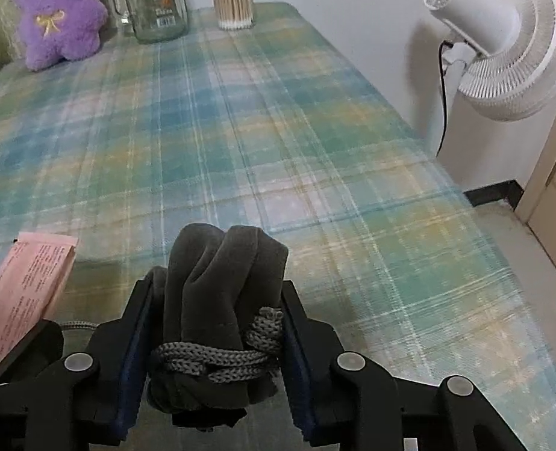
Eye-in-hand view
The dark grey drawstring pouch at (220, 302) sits 9.2 cm from the camera.
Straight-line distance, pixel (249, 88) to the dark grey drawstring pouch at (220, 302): 28.4 cm.
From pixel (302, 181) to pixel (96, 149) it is 17.5 cm.
